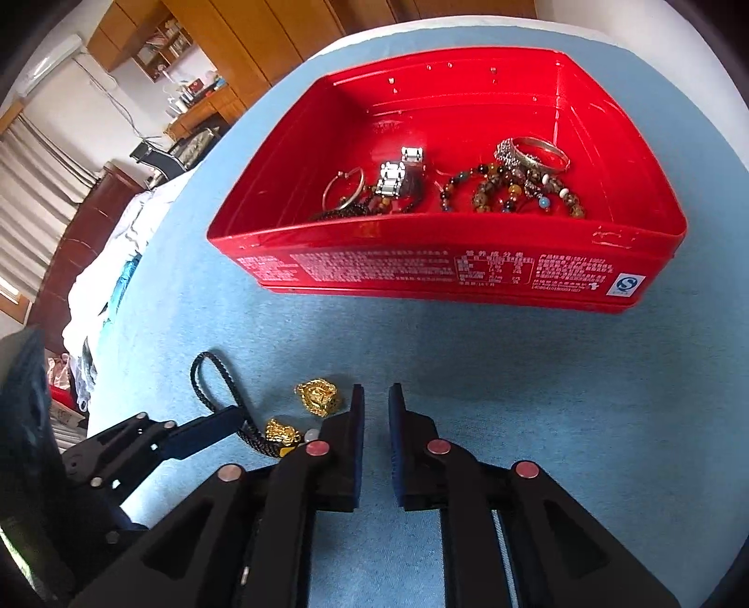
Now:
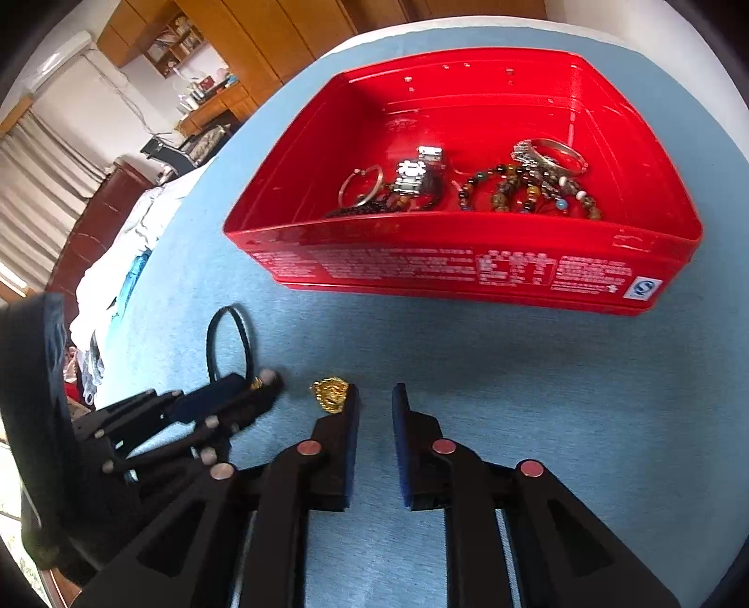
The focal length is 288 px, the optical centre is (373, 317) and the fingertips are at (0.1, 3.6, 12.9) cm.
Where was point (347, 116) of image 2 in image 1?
[331, 118]
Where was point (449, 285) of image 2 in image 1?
[428, 286]
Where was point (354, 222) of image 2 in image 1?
[335, 226]
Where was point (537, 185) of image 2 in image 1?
[519, 184]
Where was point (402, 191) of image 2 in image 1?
[383, 193]
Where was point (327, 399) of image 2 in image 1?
[312, 400]
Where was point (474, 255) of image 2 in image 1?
[451, 256]
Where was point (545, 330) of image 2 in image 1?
[527, 330]
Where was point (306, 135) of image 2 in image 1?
[289, 139]
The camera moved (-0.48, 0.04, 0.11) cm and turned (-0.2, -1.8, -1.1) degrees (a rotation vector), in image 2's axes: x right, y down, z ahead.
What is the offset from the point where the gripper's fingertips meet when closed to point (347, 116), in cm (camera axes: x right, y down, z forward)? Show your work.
Same point in image 1: (331, 118)
Lens distortion: too large to triangulate
Depth by eye ≈ 23.8 cm
Right of the camera ≈ -2.7 cm
Down from the camera ≈ -20.4 cm
Offset = (right, down, depth) − fingertips = (-2.7, -20.4, 23.8) − (0.1, 3.6, 12.9) = (-2.8, -24.0, 10.9) cm
If I closed now, would that point be between the fingertips? no
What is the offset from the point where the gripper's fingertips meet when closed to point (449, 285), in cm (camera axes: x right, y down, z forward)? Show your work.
Same point in image 1: (428, 286)
Lens distortion: small
With the camera's turn undone = (428, 286) rotated by (0.2, 1.8, 1.1) degrees = (438, 286)
Disparity in x = 438 − 449 = -11 px
Pixels from centre = 438 − 373 = 65 px
Depth = (focal length × move right − pixels from centre × move ahead) ÷ disparity = (288 × (-0.48) − 65 × 0.11) ÷ (-11) = (-138.24 − 7.15) ÷ (-11) = -145.39 ÷ (-11) = 13.2 cm
Right of the camera = (x − centre x) × depth ÷ focal length = (449 − 373) × 13.2 ÷ 288 = 3.5 cm
Down from the camera = (y − centre y) × depth ÷ focal length = (285 − 317) × 13.2 ÷ 288 = -1.5 cm
Offset = (right, down, depth) − fingertips = (3.5, -1.5, 13.2) − (0.1, 3.6, 12.9) = (3.4, -5.1, 0.3) cm
If I closed now, would that point be between the fingertips? no
